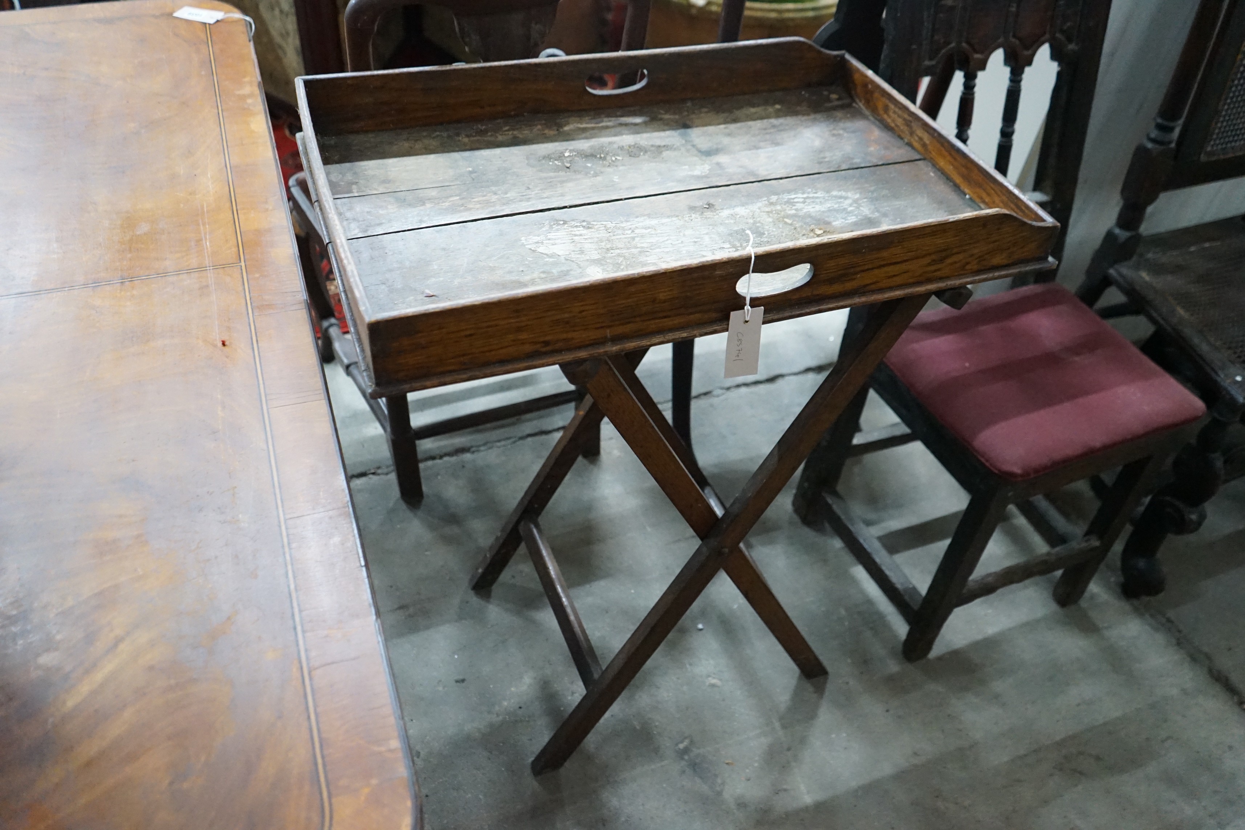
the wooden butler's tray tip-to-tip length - 2.5 feet.
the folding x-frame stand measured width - 1.6 feet.
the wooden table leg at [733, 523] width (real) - 0.1 feet.
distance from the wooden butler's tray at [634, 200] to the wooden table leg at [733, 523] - 1.3 feet.
